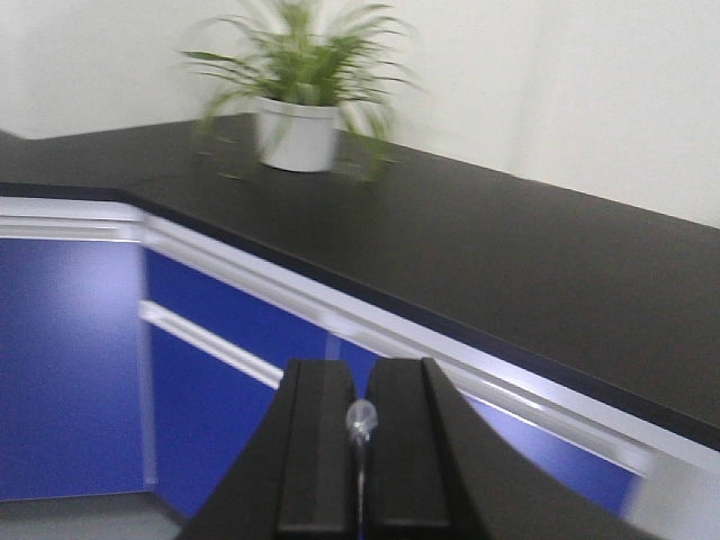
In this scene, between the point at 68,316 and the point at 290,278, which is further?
the point at 68,316

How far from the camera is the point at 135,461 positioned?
109.9cm

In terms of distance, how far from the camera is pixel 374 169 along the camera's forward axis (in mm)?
1184

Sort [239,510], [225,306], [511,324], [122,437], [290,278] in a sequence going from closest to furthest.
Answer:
[239,510], [511,324], [290,278], [225,306], [122,437]

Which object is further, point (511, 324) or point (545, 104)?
point (545, 104)

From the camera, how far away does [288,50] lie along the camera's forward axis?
3.373ft

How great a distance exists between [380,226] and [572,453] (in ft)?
1.409

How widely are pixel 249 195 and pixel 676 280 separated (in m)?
0.682

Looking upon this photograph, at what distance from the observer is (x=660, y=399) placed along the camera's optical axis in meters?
0.553

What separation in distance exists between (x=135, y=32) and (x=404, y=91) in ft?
2.045

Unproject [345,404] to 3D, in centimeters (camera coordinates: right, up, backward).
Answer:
(-0.2, -2.7, -9.9)

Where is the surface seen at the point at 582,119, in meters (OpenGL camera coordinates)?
(0.480, 0.285, -1.198)

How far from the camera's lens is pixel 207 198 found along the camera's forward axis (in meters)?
0.907

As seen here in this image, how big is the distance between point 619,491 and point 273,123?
79.1 cm

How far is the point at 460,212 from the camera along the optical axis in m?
1.002

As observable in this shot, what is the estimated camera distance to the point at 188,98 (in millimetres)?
1349

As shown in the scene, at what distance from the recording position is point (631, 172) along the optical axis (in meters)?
1.181

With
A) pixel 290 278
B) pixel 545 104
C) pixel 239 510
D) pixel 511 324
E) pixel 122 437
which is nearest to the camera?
pixel 239 510

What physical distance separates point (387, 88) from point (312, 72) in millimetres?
440

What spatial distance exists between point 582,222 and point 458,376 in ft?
1.668

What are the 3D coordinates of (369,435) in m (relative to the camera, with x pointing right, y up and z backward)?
(0.002, -0.030, -0.092)

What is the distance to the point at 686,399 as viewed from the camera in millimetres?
556

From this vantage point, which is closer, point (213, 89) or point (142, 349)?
point (142, 349)
